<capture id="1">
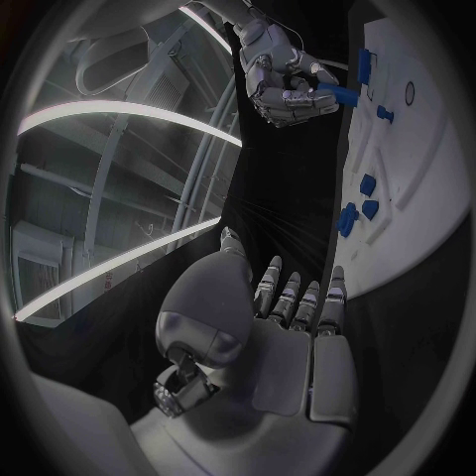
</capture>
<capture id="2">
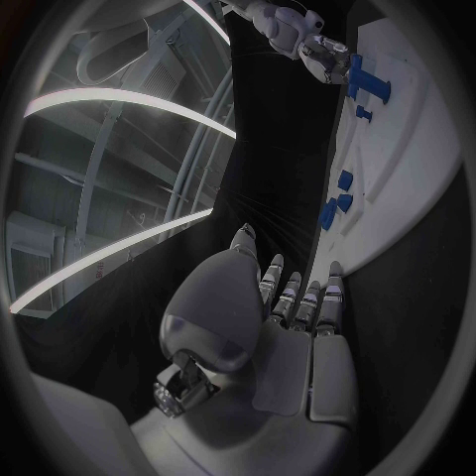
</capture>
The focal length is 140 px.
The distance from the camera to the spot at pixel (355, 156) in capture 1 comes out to 158 mm.
